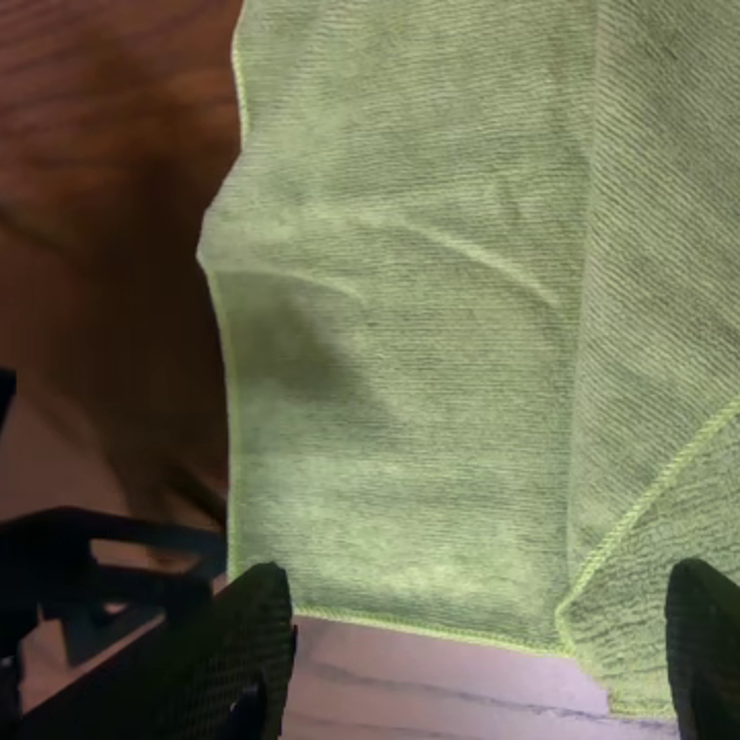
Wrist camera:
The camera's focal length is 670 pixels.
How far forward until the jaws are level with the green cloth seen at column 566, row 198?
roughly 15.2 cm
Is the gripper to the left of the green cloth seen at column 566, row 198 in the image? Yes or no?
yes
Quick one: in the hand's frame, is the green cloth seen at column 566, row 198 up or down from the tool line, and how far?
up: 3.1 cm
